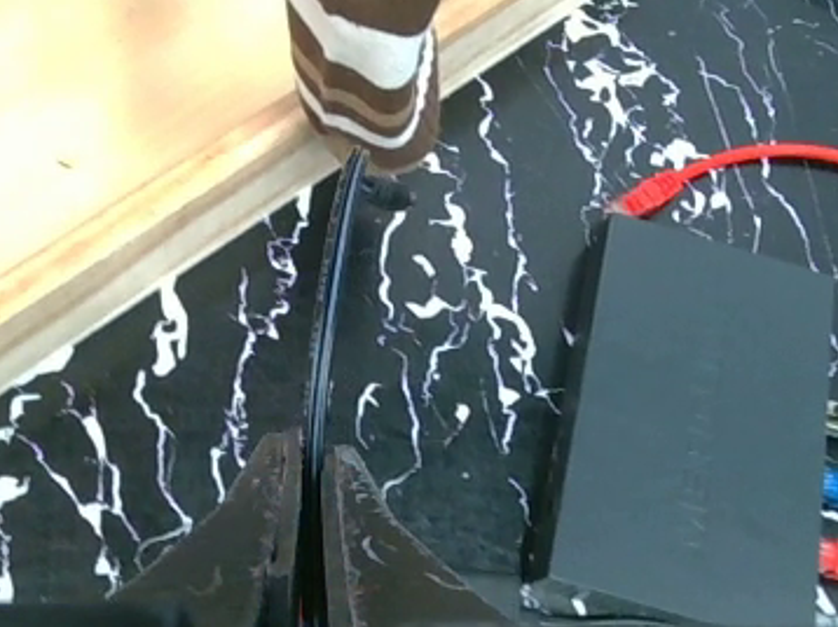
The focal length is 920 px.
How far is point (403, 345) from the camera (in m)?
0.379
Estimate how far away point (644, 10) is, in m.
0.463
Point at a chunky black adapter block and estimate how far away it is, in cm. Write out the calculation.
Location: (684, 487)
Endpoints: (562, 411), (821, 432)
Size in pixels = sqrt((821 - 562)**2 + (432 - 411)**2) = 260 px
True size ~ 10.3 cm
Depth = focal length * true size / size in pixels = 920 * 10.3 / 260 = 36.4 cm
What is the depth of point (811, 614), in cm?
32.7
